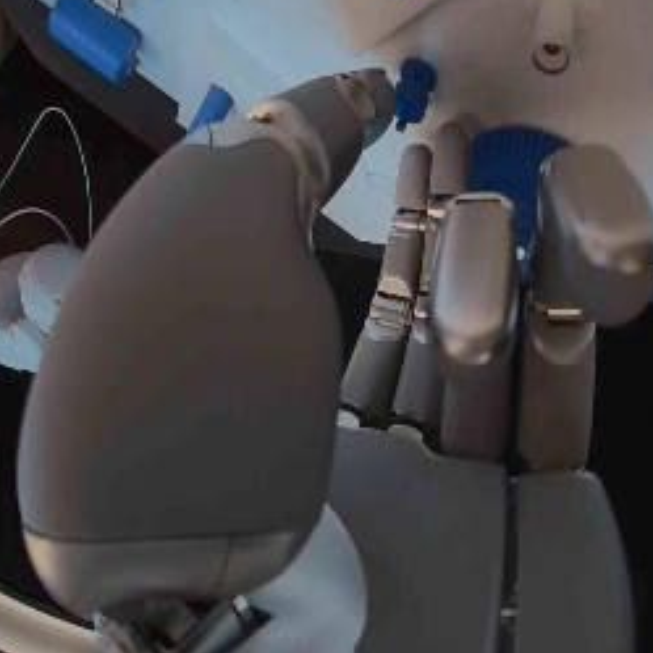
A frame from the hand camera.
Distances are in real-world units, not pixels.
Distance, pixel x=494, y=116 to pixel x=515, y=24? Answer in a sentence.
That's roughly 44 millimeters.
How far does pixel x=106, y=66 lie from the point of view of this shot? Tell me briefly.
Close to 180 millimeters.
Which is closer: pixel x=114, y=72, pixel x=612, y=119? Answer in a sentence.
Pixel x=612, y=119 is closer.
